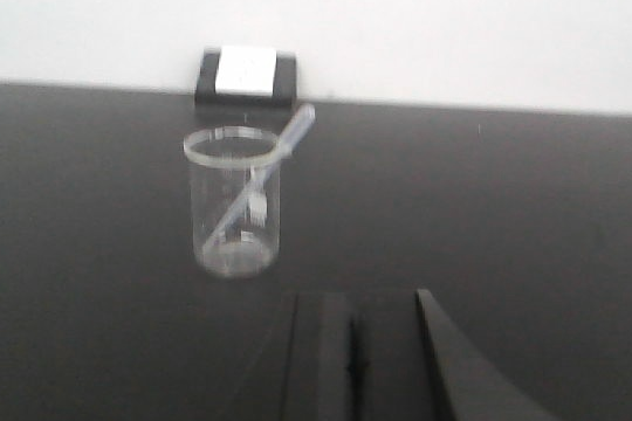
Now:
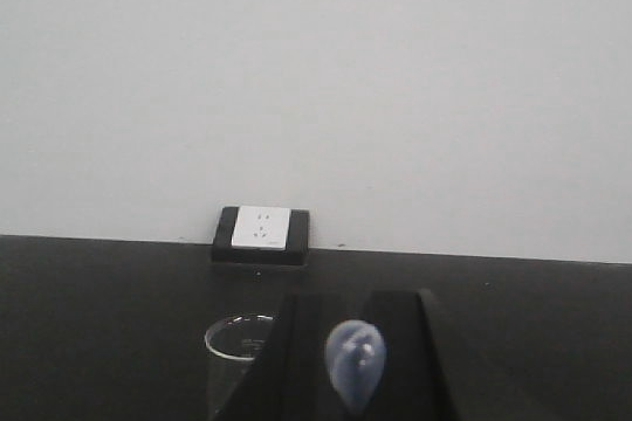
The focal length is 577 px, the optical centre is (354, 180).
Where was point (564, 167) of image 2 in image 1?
[568, 8]
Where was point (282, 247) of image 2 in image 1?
[269, 93]
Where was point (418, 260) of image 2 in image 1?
[410, 108]
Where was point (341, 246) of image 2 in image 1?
[330, 93]
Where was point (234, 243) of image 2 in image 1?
[218, 88]
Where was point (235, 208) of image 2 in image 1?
[217, 54]
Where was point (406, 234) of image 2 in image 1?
[399, 82]
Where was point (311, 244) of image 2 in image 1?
[300, 93]
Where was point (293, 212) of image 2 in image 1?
[279, 56]
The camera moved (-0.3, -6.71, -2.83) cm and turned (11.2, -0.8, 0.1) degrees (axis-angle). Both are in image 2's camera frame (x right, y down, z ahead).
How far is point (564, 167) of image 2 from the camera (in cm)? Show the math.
In image 1: (568, 8)
Lens distortion: small
Corrected for the turn = (568, 8) rotated by (-11.2, 0.8, -0.1) degrees = (569, 125)
Parallax in y = 125 - 167 = -42 px
Pixels from centre = 125 - 180 = -55 px
Depth = (focal length * move down - pixels from centre * move ahead) / parallax = (577 * (-6.71) - (-55) * (-2.83)) / (-42) = (-3871.67 - 155.65) / (-42) = -4027.32 / (-42) = 95.9 cm
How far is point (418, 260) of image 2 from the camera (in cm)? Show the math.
In image 1: (410, 108)
Lens distortion: small
Corrected for the turn = (410, 108) rotated by (-11.2, 0.8, -0.1) degrees = (418, 221)
Parallax in y = 221 - 260 = -39 px
Pixels from centre = 221 - 180 = 41 px
Depth = (focal length * move down - pixels from centre * move ahead) / parallax = (577 * (-6.71) - 41 * (-2.83)) / (-39) = (-3871.67 - (-116.03)) / (-39) = -3755.64 / (-39) = 96.3 cm
